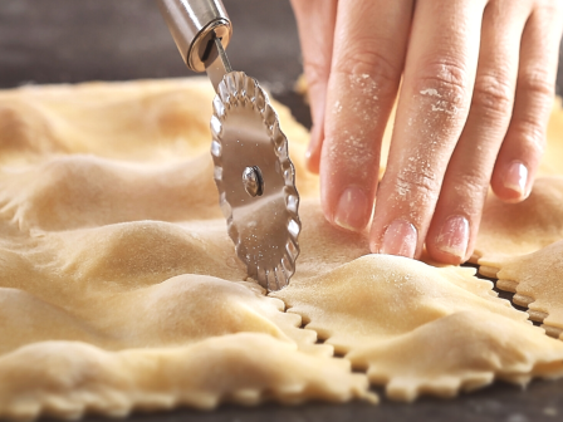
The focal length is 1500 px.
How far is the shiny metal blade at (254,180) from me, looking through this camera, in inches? 13.7 in.
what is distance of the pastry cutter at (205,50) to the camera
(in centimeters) 35.3 cm.
